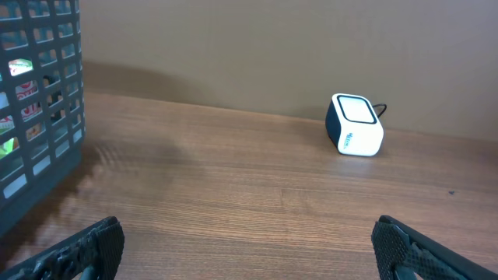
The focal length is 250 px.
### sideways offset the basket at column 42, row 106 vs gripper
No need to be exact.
22cm left

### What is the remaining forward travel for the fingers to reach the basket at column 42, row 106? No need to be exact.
18cm

